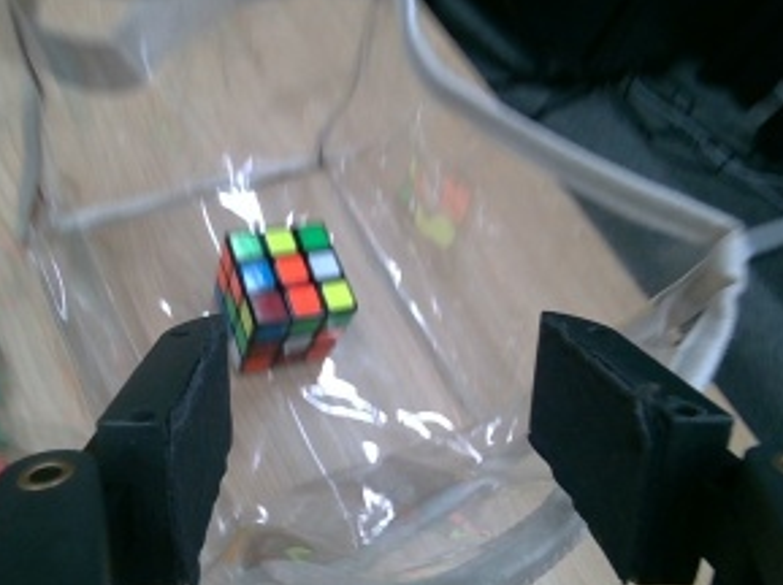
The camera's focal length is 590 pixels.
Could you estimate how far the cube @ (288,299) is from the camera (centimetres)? Around 28.9 centimetres
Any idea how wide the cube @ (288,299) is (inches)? Around 2.9 inches
